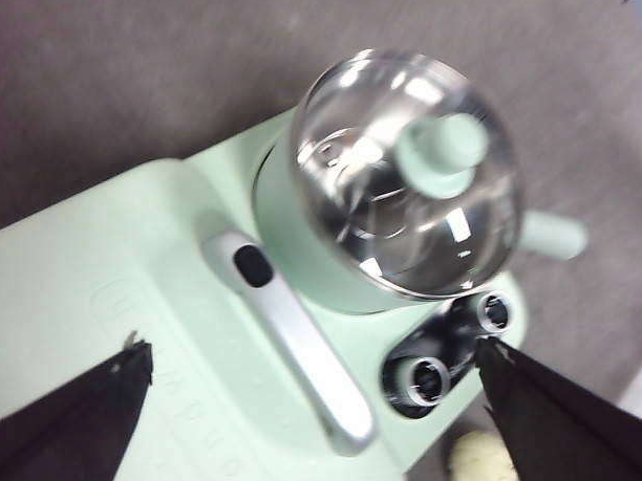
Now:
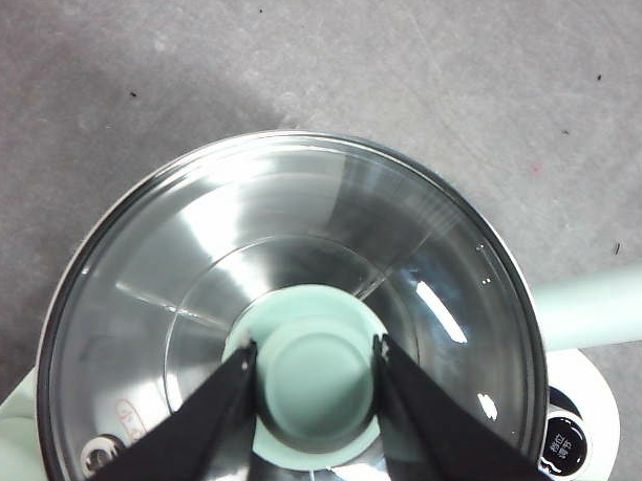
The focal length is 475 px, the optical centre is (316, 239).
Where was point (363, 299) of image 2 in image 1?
hidden
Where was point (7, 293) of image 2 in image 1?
[151, 121]
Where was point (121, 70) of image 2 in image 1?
[266, 22]
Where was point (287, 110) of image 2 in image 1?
hidden
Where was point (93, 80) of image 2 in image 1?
[248, 19]
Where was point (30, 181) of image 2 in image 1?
[189, 60]
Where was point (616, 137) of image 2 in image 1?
[543, 190]
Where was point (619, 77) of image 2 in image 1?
[552, 157]
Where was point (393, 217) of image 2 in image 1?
hidden
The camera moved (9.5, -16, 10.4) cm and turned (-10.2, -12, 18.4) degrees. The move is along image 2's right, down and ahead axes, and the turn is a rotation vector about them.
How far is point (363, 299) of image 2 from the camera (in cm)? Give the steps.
Match in image 1: hidden, so can't triangulate
Depth ≈ 19.6 cm
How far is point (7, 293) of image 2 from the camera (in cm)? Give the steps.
Match in image 1: (151, 121)
Lens distortion: small
Without the rotation = (151, 121) rotated by (10.2, 12, -18.4) degrees = (208, 81)
Parallax in y = 81 − 293 = -212 px
Pixels from centre = 81 − 239 = -158 px
Depth = (focal length × move down − pixels from centre × move ahead) ÷ parallax = (475 × (-16) − (-158) × 10.4) ÷ (-212) = (-7600 − (-1643.2)) ÷ (-212) = -5956.8 ÷ (-212) = 28.1 cm
